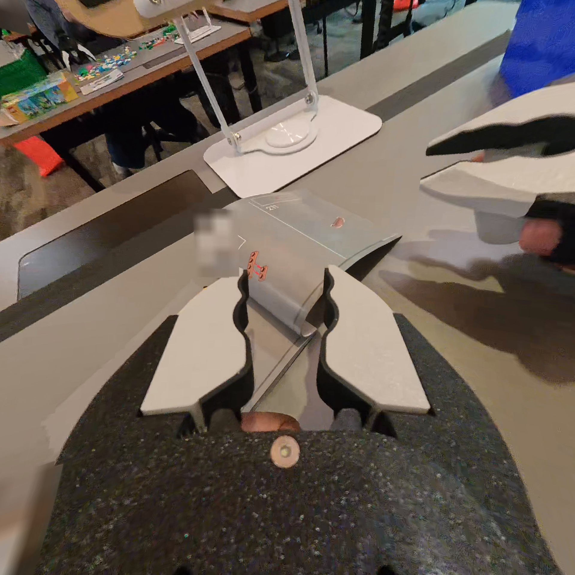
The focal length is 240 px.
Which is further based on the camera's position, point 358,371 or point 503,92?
point 503,92

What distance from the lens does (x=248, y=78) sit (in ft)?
5.184

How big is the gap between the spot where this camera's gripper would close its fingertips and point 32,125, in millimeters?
1491

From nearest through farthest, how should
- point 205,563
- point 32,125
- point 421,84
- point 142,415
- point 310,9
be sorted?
1. point 205,563
2. point 142,415
3. point 421,84
4. point 32,125
5. point 310,9

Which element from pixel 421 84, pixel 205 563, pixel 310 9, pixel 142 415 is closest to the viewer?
pixel 205 563

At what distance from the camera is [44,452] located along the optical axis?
0.184 meters

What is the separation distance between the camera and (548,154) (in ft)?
0.454

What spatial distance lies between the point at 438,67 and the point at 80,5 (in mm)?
467

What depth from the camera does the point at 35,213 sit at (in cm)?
202.6

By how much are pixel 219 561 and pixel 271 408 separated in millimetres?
144

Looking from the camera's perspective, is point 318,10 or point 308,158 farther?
point 318,10

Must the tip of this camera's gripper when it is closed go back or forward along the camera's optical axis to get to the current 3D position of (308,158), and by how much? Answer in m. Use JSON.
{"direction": "forward", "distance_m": 0.170}

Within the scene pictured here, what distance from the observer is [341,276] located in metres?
0.115

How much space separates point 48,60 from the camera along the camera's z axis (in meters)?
2.659

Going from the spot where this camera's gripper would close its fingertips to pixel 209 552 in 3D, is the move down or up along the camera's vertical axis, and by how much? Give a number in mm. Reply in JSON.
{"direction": "down", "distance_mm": 51}

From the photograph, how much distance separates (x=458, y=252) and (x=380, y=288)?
0.252ft

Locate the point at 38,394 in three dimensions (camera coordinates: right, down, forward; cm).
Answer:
(-21.8, 9.4, 21.2)

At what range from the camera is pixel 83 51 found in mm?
1321

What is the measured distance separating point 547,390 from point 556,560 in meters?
0.082

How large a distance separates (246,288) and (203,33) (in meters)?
1.746

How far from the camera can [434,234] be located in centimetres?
22.5

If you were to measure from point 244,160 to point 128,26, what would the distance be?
6.22 inches

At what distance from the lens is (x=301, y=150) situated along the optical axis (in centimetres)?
32.7

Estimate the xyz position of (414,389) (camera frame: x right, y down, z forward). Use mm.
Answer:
(35, 28, 66)

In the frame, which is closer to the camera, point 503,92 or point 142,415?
point 142,415

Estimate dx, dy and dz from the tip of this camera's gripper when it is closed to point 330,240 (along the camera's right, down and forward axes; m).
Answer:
(0.035, -0.027, 0.045)

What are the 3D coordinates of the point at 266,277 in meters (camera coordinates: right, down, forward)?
(-0.016, -0.008, 0.177)
